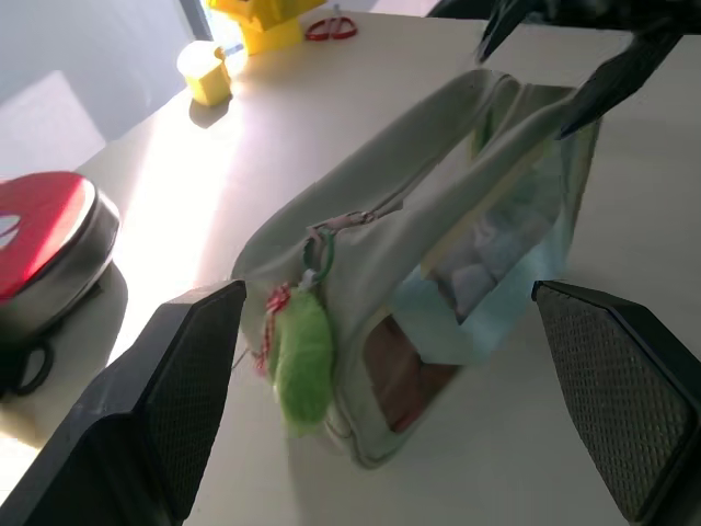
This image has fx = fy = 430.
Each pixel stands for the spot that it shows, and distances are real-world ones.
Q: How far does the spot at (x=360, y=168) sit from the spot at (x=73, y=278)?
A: Approximately 264 mm.
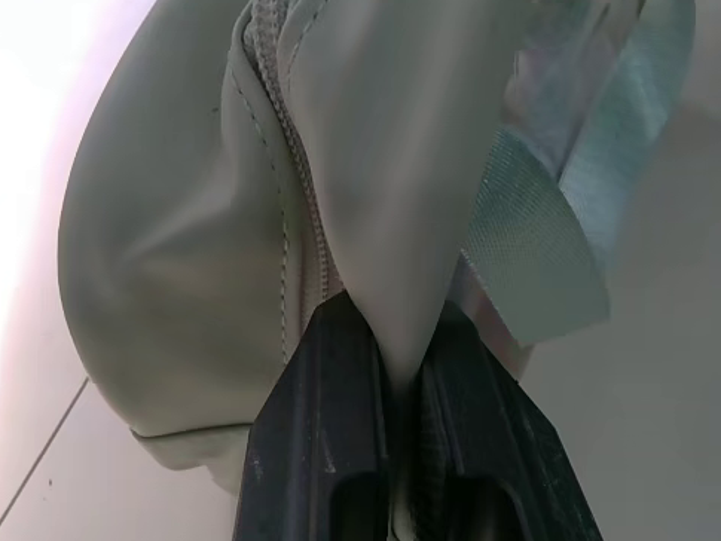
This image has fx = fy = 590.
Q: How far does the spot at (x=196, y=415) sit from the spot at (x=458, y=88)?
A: Approximately 91 mm.
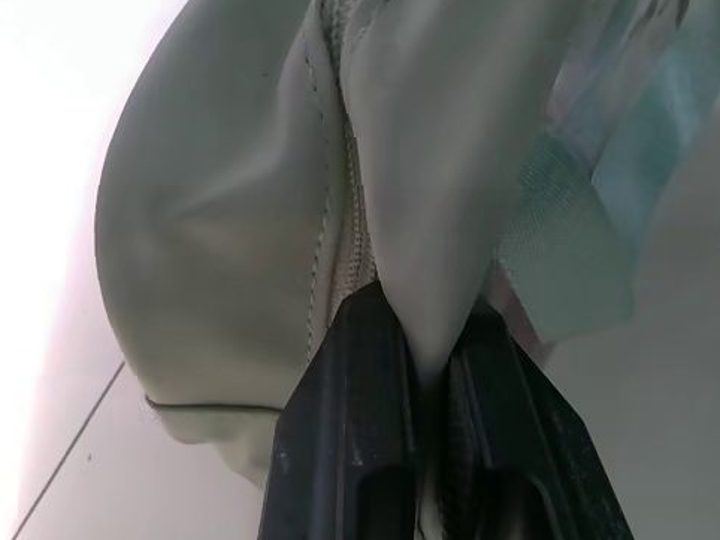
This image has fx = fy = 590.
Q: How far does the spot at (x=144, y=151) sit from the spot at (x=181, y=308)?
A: Approximately 31 mm.
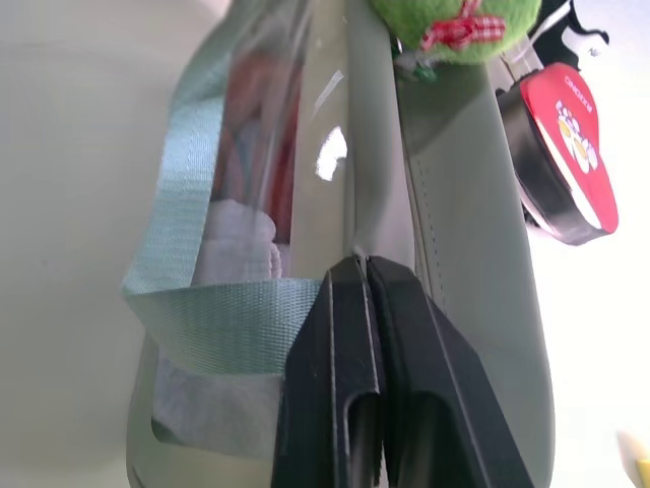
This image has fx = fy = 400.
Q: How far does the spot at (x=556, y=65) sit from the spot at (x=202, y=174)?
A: Approximately 495 mm.
